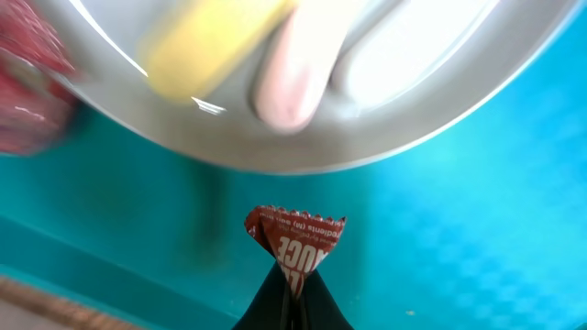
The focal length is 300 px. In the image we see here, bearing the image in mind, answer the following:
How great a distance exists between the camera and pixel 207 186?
0.135 meters

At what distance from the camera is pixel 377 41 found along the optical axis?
0.343ft

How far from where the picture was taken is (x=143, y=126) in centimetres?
10.5

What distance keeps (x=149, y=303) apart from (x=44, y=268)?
5.1 centimetres

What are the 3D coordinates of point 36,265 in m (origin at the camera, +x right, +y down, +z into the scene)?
(-0.118, 0.046, 0.135)

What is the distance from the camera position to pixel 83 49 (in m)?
0.095

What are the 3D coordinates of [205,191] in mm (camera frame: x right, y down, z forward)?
(-40, 11, 135)

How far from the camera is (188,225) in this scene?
143 millimetres

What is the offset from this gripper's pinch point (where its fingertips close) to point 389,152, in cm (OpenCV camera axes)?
(3.7, -3.9, 1.7)

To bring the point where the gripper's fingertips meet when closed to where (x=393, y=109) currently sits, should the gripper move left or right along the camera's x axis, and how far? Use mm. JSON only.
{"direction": "right", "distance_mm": 40}

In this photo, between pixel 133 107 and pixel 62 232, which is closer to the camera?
pixel 133 107

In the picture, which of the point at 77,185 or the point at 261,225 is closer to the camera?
the point at 261,225

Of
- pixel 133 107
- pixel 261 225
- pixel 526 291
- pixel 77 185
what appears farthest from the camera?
pixel 526 291

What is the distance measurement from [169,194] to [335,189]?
0.076m

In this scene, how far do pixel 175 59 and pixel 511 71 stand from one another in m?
0.115

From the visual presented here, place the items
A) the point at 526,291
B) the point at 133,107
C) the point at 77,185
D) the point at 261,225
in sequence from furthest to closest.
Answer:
the point at 526,291, the point at 77,185, the point at 133,107, the point at 261,225

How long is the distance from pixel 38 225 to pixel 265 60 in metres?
0.130

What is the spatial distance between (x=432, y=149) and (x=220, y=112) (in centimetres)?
9.6

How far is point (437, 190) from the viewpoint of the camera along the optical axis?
0.147 metres

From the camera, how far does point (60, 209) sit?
0.441 ft

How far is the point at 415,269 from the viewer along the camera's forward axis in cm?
16.7

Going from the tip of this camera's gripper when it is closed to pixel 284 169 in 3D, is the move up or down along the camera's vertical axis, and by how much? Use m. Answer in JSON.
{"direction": "up", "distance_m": 0.032}

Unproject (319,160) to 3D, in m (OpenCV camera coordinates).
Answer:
(0.010, -0.002, 0.115)

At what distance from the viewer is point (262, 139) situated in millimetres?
118

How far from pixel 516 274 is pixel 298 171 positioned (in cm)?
15.6

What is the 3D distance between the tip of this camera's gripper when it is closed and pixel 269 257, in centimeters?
6.2

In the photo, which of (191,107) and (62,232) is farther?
(62,232)
